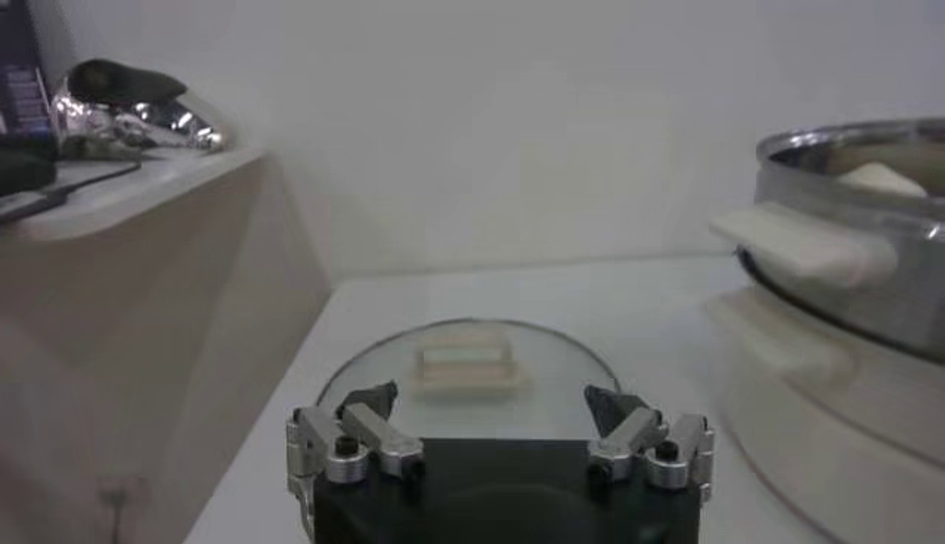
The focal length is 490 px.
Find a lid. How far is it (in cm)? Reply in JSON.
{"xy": [490, 376], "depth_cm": 42.9}
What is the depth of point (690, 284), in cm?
62.3
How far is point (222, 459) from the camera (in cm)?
86.9
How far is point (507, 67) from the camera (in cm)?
60.5
